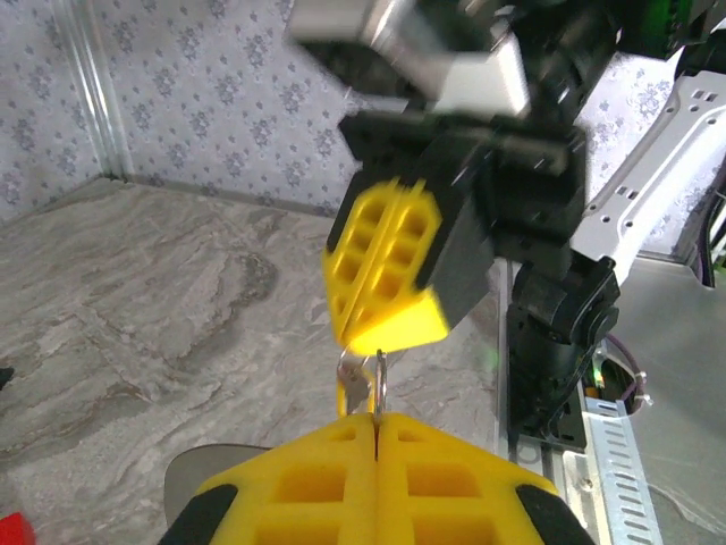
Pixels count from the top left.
> Is point <243, 40> less than 90 cm from the camera?
Yes.
> Estimate depth: point <262, 429>. Measure in centimetres.
40.3 cm.
> Need the farther of point <41, 379> and point <509, 463> from the camera.
Point <41, 379>.
> what is distance of point <554, 290> to the camera
Measure in centimetres.
38.6 cm.
> How far away from the viewer does point <583, 386> sit? Measure in centimetres.
47.6 cm.
> Camera distance of point <600, 396>? Measure in centimetres.
46.4 cm.
